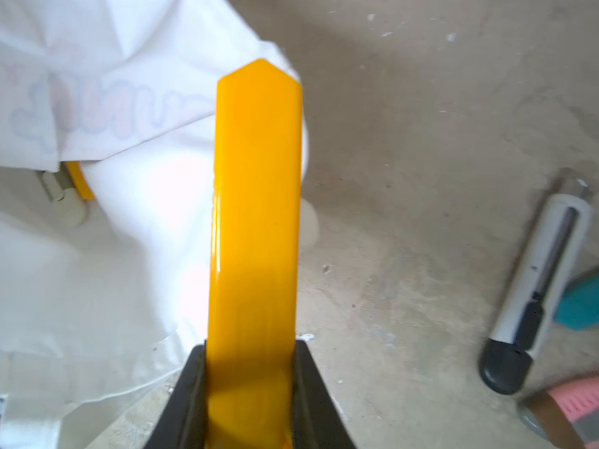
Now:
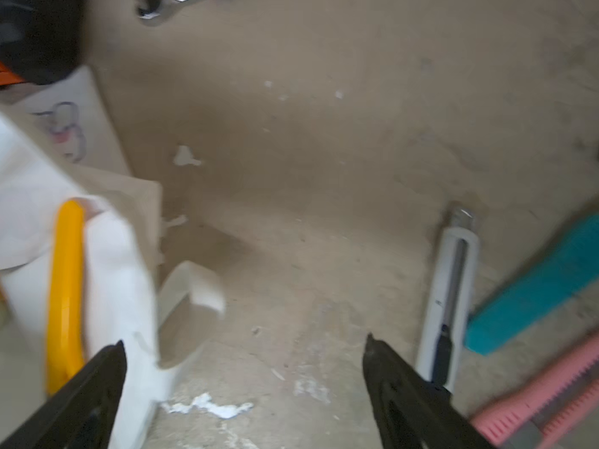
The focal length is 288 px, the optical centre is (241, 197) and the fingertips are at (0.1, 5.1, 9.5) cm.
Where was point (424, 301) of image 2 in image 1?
[514, 266]
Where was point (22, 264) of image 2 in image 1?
[107, 162]
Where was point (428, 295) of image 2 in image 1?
[520, 260]
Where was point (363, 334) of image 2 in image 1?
[441, 289]
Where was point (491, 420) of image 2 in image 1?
[571, 394]
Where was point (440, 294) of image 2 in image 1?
[537, 260]
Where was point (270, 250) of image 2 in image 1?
[350, 191]
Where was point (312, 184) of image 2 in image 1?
[406, 129]
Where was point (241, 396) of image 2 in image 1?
[304, 326]
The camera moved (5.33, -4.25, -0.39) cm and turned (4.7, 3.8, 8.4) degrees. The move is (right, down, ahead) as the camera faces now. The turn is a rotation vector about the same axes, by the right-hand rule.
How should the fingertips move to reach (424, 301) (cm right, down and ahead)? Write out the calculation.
Match in image 1: (514, 266)
Lens distortion: small
Without the rotation = (514, 266) rotated by (-4.7, -3.8, -8.4) degrees = (492, 249)
Parallax in x = 492 − 424 = 68 px
Pixels from centre = 492 − 241 = 251 px
Depth = (focal length × move right − pixels from centre × move ahead) / parallax = (288 × 5.33 − 251 × (-0.39)) / 68 = (1535.04 − (-97.89)) / 68 = 1632.93 / 68 = 24.0 cm
Right of the camera ≈ 15.2 cm
Down from the camera ≈ 8.2 cm
From the fingertips = (right, down, depth) − fingertips = (15.2, 8.2, 24.0) − (0.1, 5.1, 9.5) = (15.1, 3.1, 14.5) cm
Between the fingers? no
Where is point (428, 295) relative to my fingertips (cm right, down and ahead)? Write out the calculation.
Match in image 1: (520, 260)
Lens distortion: small
Without the rotation = (520, 260) rotated by (-4.7, -3.8, -8.4) degrees = (496, 242)
Parallax in x = 496 − 428 = 68 px
Pixels from centre = 496 − 241 = 255 px
Depth = (focal length × move right − pixels from centre × move ahead) / parallax = (288 × 5.33 − 255 × (-0.39)) / 68 = (1535.04 − (-99.45)) / 68 = 1634.49 / 68 = 24.0 cm
Right of the camera ≈ 15.5 cm
Down from the camera ≈ 7.6 cm
From the fingertips = (right, down, depth) − fingertips = (15.5, 7.6, 24.0) − (0.1, 5.1, 9.5) = (15.4, 2.5, 14.5) cm
Between the fingers? no
